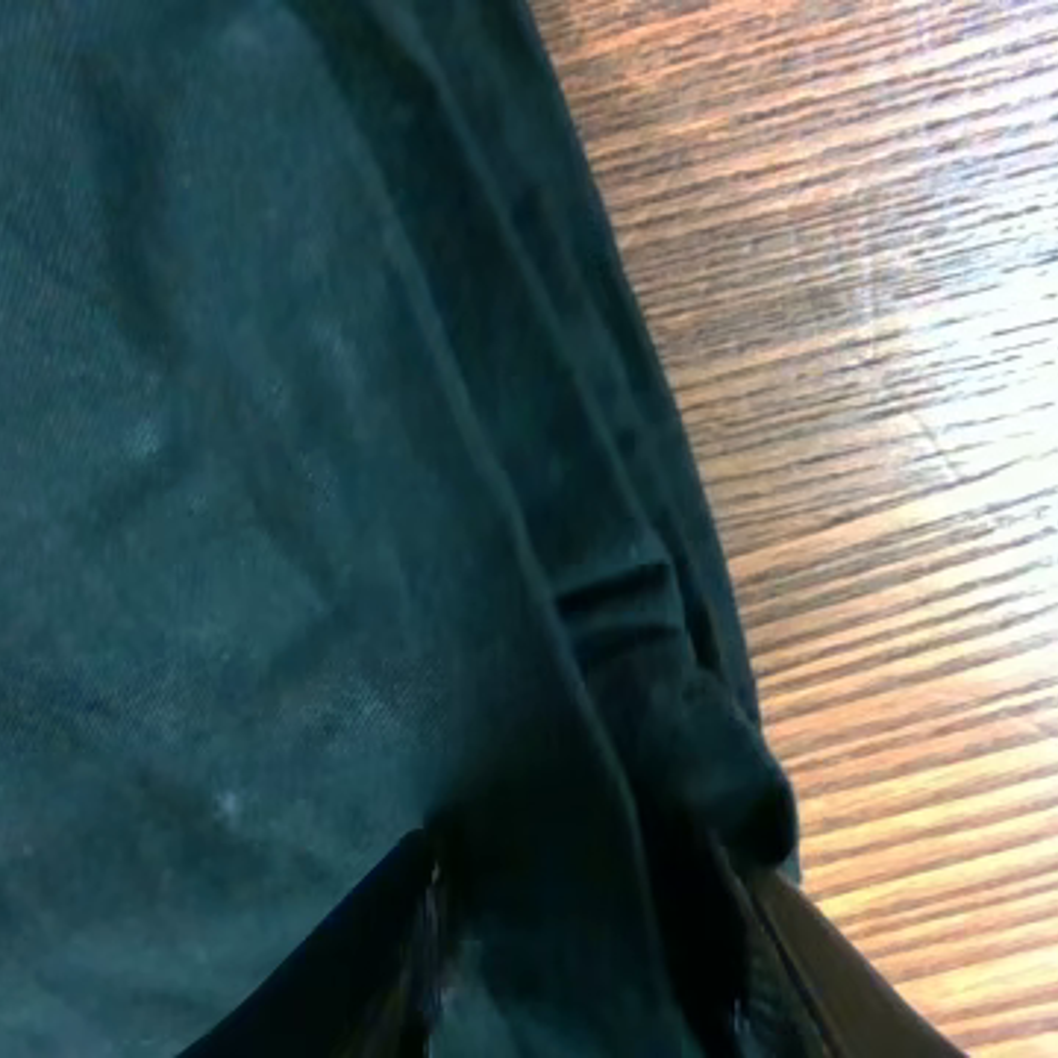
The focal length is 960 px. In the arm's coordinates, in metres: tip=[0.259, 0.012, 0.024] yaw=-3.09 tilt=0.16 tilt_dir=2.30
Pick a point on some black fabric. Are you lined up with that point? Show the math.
Black fabric: at (186, 562)
Where the gripper would land: (569, 806)
Offset right in the picture ≈ -0.040 m
Offset up in the picture ≈ 0.022 m
Picture right, in the arm's axes = (cos(yaw), sin(yaw)) = (cos(-3.09), sin(-3.09)) = (-0.999, -0.052)
Picture up, in the arm's axes = (-sin(yaw), cos(yaw)) = (0.052, -0.999)
Move = offset right × picture right + offset up × picture up = -0.040 × (-0.999, -0.052) + 0.022 × (0.052, -0.999) = (0.041, -0.020) m
Goal = tip + move = (0.259, 0.012) + (0.041, -0.020) = (0.300, -0.008) m
Distance to move = √(0.041² + (-0.020)²) = 0.046 m
Lined up (within 0.02 m)? 0.046 ≥ 0.02, so no
